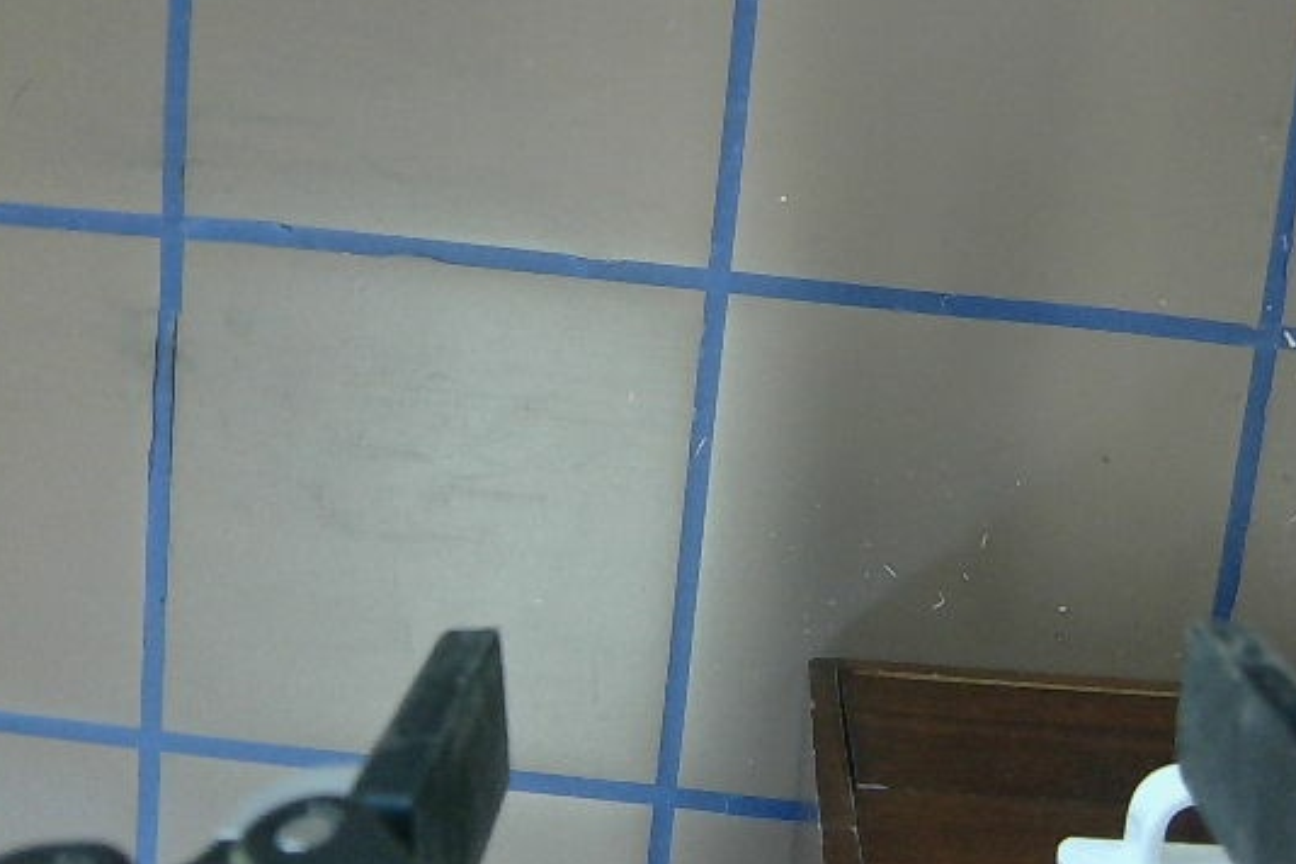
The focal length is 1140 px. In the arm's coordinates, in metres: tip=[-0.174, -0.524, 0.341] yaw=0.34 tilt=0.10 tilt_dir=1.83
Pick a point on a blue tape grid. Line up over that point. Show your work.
Blue tape grid: at (178, 229)
Spot straight below the gripper: (800, 374)
Gap right in the image: about -0.270 m
Gap up in the image: about 0.068 m
Image right, in the arm's axes = (cos(yaw), sin(yaw)) = (cos(0.34), sin(0.34)) = (0.943, 0.333)
Image up, in the arm's axes = (-sin(yaw), cos(yaw)) = (-0.333, 0.943)
Move = gap right * image right + gap up * image up = -0.270 * (0.943, 0.333) + 0.068 * (-0.333, 0.943) = (-0.277, -0.026) m
Target = tip + move = (-0.174, -0.524) + (-0.277, -0.026) = (-0.451, -0.550) m
Length of the move = sqrt((-0.277)^2 + (-0.026)^2) = 0.278 m
Lined up already (within 0.02 m)? 0.278 >= 0.02, so no
